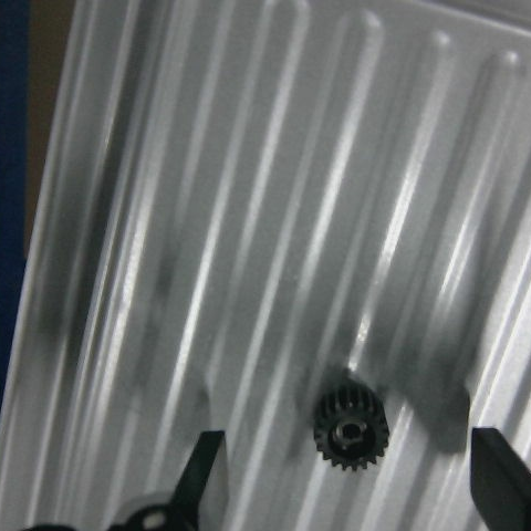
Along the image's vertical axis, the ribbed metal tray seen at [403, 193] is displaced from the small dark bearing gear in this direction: up.
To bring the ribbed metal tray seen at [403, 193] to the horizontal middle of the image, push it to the left.
